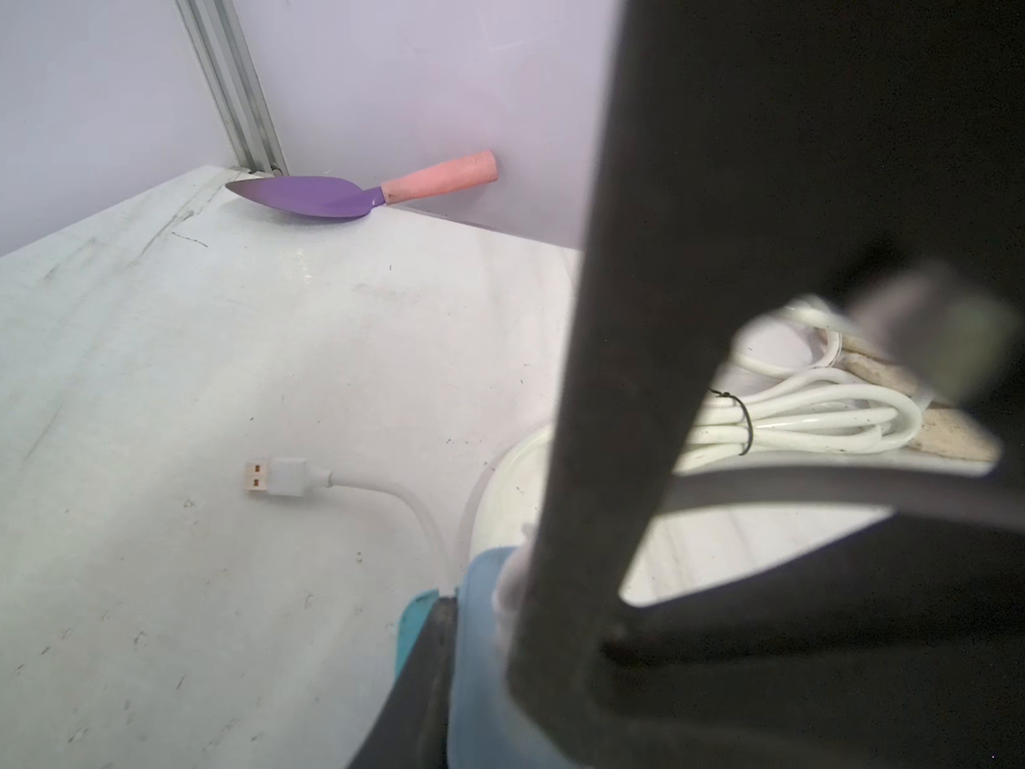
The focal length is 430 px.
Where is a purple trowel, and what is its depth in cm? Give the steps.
Location: (315, 196)
Opposite edges: (260, 203), (497, 175)
Apparent size = √((497 - 260)² + (203 - 175)²) = 239 px
Actual size ≈ 19.8 cm
Distance from the camera = focal length · actual size / apparent size = 430 · 19.8 / 239 = 35.6 cm
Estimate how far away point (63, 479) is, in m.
0.193
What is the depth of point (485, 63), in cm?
36.4
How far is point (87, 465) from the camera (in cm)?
19.9
